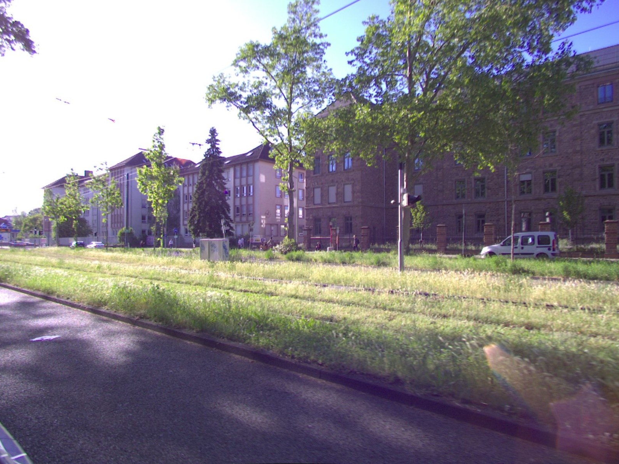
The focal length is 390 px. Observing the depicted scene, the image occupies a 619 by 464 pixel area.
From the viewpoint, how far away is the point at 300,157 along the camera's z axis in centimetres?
3655

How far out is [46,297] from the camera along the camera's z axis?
30.7 ft

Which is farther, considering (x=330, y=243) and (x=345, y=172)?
(x=345, y=172)

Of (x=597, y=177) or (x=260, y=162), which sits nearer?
(x=597, y=177)

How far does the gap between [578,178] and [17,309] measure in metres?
43.1

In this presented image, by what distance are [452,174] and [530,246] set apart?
23.5 meters

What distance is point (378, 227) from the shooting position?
159 ft

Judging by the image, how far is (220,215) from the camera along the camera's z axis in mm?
57752

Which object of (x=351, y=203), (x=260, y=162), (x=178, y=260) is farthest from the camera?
(x=260, y=162)

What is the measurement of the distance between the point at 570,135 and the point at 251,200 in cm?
4320

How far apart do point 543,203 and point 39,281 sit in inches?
1643

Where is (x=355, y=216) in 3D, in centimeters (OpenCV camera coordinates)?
(537, -175, 4564)

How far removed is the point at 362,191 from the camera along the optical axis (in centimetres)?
4569

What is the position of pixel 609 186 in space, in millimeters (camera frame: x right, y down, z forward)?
(26896, -4010, 35888)

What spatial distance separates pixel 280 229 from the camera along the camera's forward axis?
218 ft

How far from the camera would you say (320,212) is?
48.8 metres

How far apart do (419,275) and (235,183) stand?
2293 inches

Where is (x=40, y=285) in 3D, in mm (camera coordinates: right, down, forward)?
(-7538, 1448, 10519)

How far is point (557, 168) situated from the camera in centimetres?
3818

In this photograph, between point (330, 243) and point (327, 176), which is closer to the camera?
point (330, 243)

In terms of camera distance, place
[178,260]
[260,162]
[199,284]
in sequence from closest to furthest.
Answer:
[199,284] → [178,260] → [260,162]

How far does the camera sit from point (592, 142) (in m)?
36.5

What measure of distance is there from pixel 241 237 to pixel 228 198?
1304cm
